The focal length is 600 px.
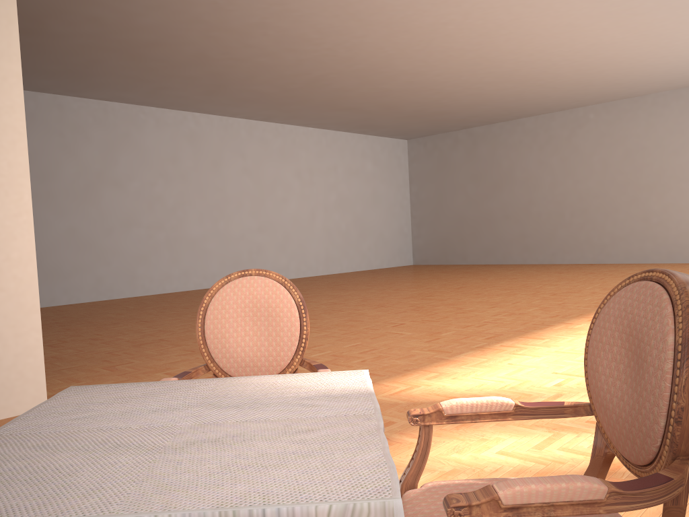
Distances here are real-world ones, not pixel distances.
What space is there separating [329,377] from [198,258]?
12.5m

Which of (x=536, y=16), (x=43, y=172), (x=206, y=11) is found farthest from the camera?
(x=43, y=172)

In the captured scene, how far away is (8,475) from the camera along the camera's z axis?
0.94 meters

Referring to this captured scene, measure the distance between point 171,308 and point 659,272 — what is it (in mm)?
9269

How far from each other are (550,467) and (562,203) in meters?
14.3

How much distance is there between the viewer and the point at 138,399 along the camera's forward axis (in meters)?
1.37

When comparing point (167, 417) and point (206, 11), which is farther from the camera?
point (206, 11)

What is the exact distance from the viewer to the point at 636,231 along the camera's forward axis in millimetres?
14510

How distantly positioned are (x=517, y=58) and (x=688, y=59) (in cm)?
347

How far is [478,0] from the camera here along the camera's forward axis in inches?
306

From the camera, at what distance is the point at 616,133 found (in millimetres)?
14661

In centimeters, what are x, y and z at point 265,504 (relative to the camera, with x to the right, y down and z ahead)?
(-10, 32, 79)

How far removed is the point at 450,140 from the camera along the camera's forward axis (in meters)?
18.0

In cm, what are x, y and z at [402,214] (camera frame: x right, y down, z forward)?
(185, -163, 1892)

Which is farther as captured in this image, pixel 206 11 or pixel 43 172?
pixel 43 172

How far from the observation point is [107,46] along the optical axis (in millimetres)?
8773

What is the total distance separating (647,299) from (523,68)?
11.1 m

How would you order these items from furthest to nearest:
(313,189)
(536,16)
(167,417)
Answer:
(313,189)
(536,16)
(167,417)

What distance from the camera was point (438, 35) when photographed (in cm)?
906

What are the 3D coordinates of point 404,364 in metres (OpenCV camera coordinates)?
(0.47, 0.78, 4.69)

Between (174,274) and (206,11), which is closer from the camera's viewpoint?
(206,11)

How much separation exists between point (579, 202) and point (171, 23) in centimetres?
1129

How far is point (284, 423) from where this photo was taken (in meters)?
1.14
